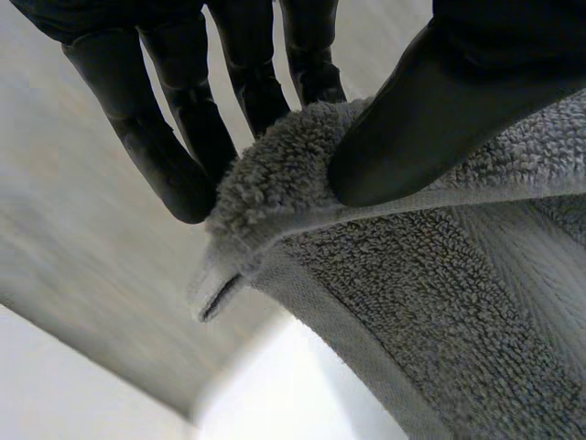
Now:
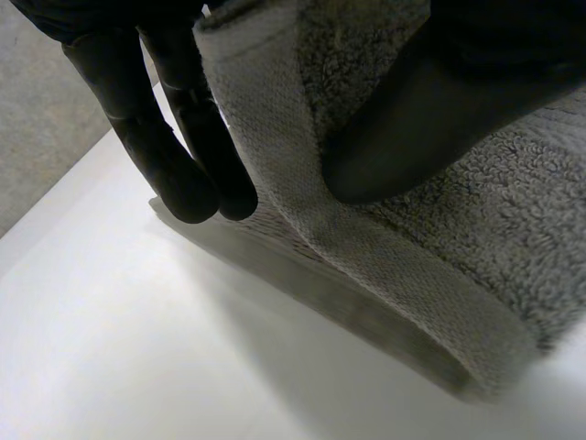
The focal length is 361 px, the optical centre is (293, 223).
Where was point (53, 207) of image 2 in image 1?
[279, 375]
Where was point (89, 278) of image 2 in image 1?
out of view
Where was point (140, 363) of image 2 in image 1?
out of view
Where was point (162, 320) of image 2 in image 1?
out of view
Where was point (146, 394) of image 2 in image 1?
out of view
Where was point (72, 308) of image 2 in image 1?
out of view
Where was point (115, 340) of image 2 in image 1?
out of view
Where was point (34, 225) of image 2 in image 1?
[262, 388]
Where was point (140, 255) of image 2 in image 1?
out of view
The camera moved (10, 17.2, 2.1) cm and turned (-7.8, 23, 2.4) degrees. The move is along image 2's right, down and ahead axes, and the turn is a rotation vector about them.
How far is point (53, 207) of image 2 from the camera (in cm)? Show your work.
Match in image 1: (279, 375)
Lens distortion: small
Without the rotation = (279, 375) rotated by (7.8, -23, -2.4) degrees = (134, 335)
Parallax in y = 335 - 207 = 128 px
Pixels from centre = 335 - 223 = 112 px
Depth = (focal length * move down - pixels from centre * move ahead) / parallax = (361 * 17.2 - 112 * 2.1) / 128 = (6209.2 - 235.2) / 128 = 5974 / 128 = 46.7 cm
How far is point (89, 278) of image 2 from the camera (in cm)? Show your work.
Match in image 1: out of view, so can't triangulate
Estimated depth ≈ 29.5 cm
